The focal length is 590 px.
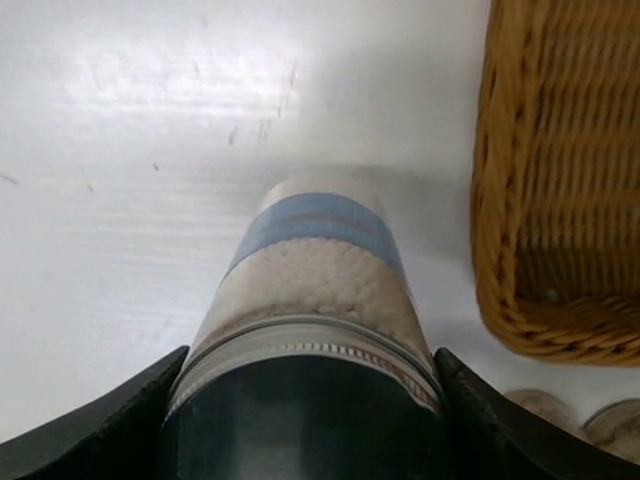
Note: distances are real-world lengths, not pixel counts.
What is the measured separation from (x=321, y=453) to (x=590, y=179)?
0.787ft

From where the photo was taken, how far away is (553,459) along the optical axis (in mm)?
74

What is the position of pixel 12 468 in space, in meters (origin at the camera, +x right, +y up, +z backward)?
(-0.039, -0.029, -0.072)

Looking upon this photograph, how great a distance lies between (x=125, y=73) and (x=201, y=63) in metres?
0.037

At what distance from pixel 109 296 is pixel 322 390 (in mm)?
243

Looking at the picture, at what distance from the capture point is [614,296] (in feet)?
0.972

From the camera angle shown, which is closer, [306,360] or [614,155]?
[306,360]

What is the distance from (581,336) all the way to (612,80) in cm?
12.2

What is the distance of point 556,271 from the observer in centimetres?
29.9

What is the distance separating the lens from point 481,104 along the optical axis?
0.892ft

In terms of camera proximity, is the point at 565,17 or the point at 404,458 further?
the point at 565,17

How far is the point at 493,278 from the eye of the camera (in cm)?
24.3

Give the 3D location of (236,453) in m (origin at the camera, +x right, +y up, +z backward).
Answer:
(-0.015, -0.038, -0.100)

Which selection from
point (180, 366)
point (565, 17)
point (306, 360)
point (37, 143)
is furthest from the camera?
point (37, 143)

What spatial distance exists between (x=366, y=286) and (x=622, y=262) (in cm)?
22.5

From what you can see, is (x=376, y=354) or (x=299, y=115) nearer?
(x=376, y=354)

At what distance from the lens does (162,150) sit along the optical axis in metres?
0.295

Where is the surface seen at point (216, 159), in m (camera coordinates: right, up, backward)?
(-0.051, 0.039, -0.295)

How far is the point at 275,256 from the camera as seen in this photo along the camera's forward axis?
0.141 m

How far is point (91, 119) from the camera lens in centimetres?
29.2

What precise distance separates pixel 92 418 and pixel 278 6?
0.752ft

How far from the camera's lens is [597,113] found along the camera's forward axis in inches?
11.02

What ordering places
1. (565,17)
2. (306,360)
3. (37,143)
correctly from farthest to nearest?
1. (37,143)
2. (565,17)
3. (306,360)
